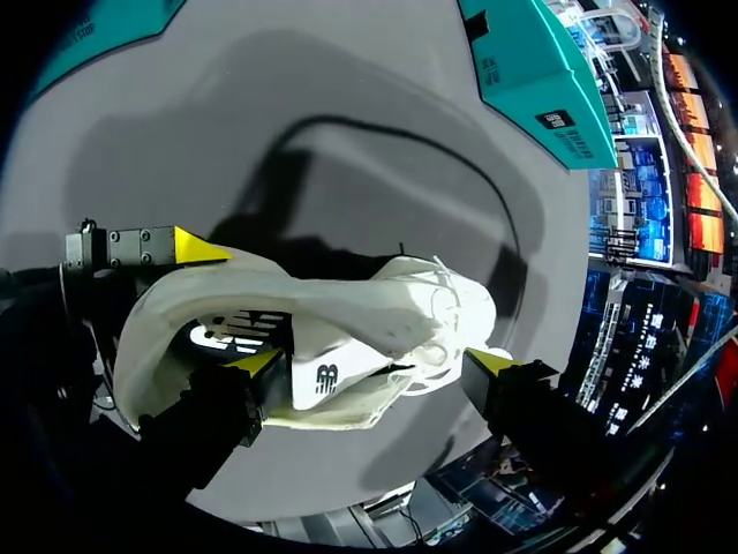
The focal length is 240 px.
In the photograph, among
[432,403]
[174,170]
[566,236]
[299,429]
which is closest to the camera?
[174,170]

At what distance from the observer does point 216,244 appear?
152 mm

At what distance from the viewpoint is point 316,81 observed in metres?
0.165

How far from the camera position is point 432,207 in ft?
0.771

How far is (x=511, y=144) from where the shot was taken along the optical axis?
0.293 metres

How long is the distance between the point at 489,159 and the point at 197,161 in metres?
0.317

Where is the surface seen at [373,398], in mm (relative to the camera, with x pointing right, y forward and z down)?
(-1, 113, 69)

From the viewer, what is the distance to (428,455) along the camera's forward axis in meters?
0.298

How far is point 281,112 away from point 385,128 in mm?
95

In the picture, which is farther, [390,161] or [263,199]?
[390,161]

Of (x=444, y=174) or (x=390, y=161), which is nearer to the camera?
(x=390, y=161)

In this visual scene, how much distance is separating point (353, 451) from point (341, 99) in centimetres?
37.2

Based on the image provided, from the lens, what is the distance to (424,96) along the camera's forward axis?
21.6cm

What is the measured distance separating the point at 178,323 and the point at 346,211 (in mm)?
149

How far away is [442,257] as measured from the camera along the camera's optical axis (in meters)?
0.248

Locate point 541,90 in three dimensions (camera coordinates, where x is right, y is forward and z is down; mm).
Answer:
(207, 189, -216)

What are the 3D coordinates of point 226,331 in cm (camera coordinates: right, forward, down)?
(-9.0, 12.5, 4.0)

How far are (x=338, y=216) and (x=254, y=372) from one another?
143mm

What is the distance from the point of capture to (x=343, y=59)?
0.171 metres

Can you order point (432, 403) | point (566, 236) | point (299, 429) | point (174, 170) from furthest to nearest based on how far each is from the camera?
point (566, 236)
point (432, 403)
point (299, 429)
point (174, 170)

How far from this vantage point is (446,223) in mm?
246

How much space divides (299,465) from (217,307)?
23.6cm

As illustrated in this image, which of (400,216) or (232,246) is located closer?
(232,246)
